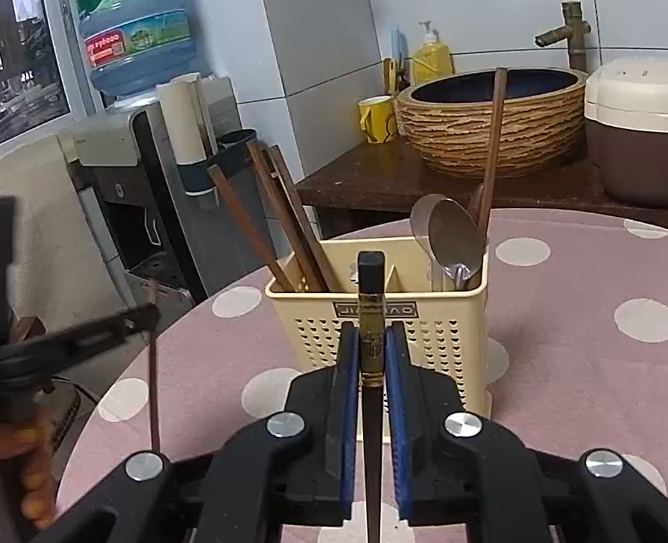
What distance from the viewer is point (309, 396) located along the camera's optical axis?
99 mm

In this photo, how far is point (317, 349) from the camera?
0.32 metres

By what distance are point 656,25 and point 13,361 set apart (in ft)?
3.81

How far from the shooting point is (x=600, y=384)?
1.115ft

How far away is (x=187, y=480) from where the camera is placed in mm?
78

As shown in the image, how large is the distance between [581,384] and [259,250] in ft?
0.95

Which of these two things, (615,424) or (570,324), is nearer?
(615,424)

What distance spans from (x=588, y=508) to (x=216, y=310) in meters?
0.57

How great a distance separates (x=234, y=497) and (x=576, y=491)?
5.9 centimetres

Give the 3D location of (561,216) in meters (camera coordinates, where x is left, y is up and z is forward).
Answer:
(-0.322, 0.073, 0.592)

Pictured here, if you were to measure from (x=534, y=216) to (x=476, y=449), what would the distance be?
0.61m

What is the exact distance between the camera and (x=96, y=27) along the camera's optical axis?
78.1 centimetres

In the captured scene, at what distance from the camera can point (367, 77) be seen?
1.12 meters

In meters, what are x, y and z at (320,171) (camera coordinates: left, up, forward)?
(0.030, 0.222, 1.009)

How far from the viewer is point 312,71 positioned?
0.97 m

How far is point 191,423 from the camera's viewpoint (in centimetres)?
42.6

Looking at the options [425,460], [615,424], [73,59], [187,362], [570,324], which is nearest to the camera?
[425,460]

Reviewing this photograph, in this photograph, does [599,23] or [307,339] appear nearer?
[307,339]

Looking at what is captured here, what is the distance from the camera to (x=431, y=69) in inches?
40.44

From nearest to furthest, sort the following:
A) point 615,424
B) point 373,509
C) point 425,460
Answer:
point 425,460 → point 373,509 → point 615,424

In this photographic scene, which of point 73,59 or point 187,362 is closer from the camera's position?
point 187,362

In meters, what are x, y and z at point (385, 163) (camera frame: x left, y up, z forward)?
(-0.108, 0.229, 0.954)

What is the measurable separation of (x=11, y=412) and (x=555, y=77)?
1028 mm
